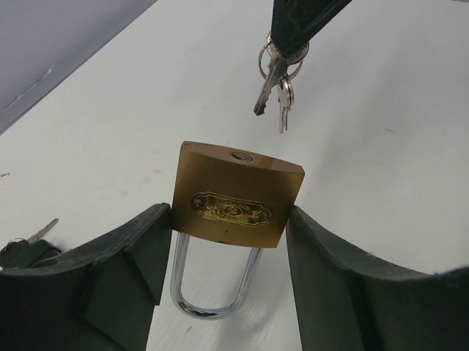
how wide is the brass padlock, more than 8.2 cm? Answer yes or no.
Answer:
no
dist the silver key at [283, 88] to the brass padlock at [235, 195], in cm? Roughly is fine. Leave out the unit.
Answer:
6
